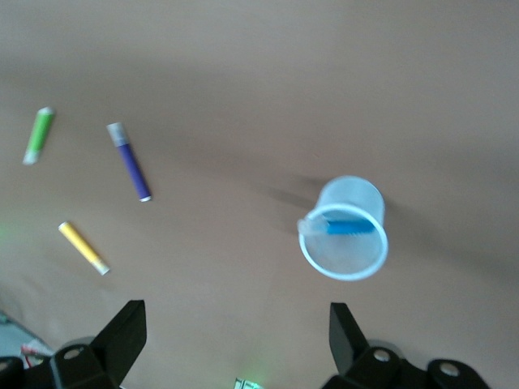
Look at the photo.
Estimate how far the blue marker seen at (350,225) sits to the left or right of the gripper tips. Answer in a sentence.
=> In the left-right direction, the blue marker seen at (350,225) is displaced from the claw by 116 millimeters right.
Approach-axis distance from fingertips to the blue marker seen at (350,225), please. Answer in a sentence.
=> In the gripper's forward direction, the gap from the tips to the blue marker seen at (350,225) measures 201 millimeters.
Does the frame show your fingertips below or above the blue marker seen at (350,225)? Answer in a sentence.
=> The fingertips appear below the blue marker seen at (350,225) in the frame.
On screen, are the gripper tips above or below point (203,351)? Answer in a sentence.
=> In the photo, the gripper tips are above point (203,351).
